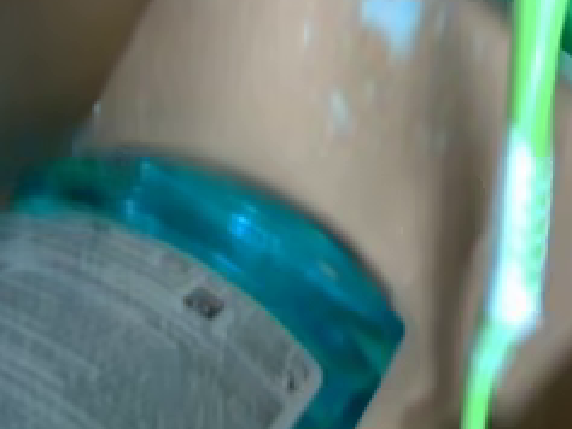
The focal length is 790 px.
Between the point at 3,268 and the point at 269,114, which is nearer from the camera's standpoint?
the point at 3,268

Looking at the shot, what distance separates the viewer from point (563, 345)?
0.161m

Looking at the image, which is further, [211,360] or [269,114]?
[269,114]

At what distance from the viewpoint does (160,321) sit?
0.122 metres

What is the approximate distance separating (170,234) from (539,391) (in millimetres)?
86

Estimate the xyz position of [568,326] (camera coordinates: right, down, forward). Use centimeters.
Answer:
(6.0, 2.4, 15.9)

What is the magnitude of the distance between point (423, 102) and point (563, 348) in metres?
0.060

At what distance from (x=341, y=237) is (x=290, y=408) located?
0.058 meters

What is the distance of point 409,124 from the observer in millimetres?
161

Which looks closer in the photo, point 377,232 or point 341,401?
point 341,401

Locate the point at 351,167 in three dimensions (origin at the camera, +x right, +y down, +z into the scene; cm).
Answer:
(1.4, -1.0, 16.8)

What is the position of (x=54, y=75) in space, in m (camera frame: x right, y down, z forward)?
(-0.041, -0.025, 0.160)

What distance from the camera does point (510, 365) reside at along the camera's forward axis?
16.6cm

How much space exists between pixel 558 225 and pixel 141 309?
3.31 inches

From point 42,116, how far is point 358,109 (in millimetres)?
61

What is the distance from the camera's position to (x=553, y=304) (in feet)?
0.523

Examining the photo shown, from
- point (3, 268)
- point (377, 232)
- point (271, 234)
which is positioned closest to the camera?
point (3, 268)

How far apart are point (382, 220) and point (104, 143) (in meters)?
0.064

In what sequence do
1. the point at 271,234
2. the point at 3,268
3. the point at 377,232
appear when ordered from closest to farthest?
the point at 3,268 → the point at 271,234 → the point at 377,232

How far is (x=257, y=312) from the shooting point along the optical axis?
0.435 feet

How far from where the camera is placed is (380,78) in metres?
0.161

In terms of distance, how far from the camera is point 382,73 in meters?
0.161

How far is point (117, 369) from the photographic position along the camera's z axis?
0.361 ft
